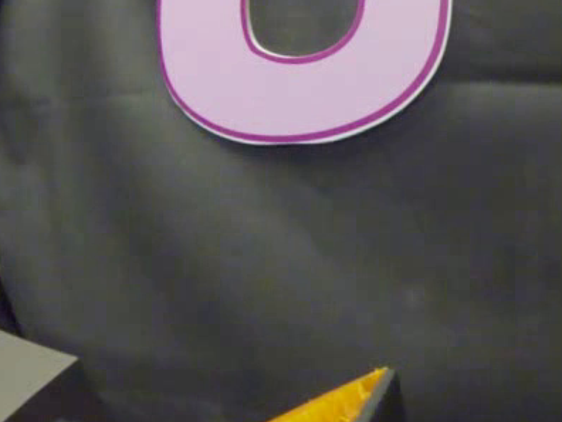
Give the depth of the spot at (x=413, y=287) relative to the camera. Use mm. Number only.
322
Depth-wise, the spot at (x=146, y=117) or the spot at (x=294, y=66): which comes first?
spot at (x=294, y=66)
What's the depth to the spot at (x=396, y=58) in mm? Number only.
280
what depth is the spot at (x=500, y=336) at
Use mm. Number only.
310
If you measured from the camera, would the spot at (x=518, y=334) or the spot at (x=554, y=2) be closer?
spot at (x=554, y=2)
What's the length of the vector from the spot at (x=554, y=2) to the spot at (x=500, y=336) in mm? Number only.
279
